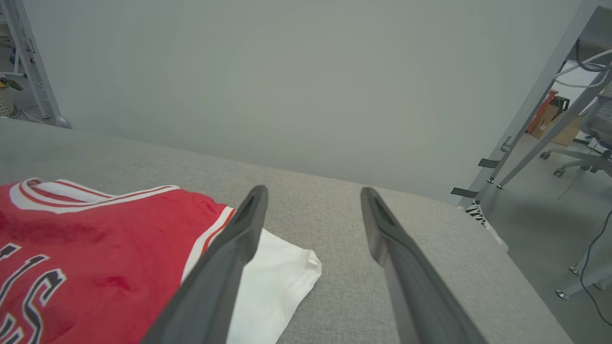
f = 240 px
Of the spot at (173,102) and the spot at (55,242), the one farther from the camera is the spot at (173,102).
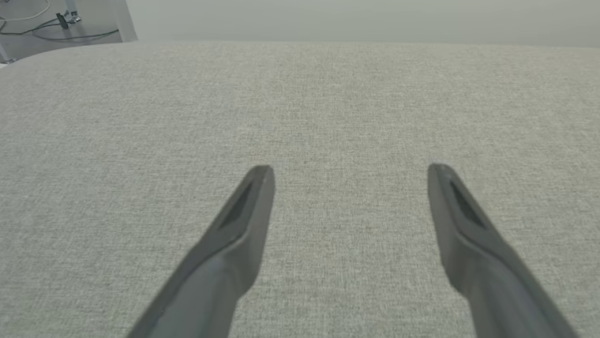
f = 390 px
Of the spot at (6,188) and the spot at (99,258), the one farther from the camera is the spot at (6,188).
